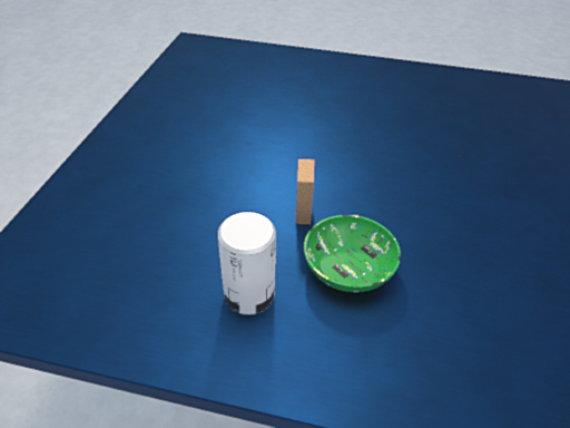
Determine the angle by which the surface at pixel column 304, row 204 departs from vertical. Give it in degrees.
0°.

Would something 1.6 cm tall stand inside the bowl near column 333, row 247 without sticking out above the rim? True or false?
True.

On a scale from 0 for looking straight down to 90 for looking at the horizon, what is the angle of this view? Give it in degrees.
46°.

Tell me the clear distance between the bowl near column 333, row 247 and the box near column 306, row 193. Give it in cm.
3.0 cm.

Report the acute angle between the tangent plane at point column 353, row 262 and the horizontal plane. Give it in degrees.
0°.

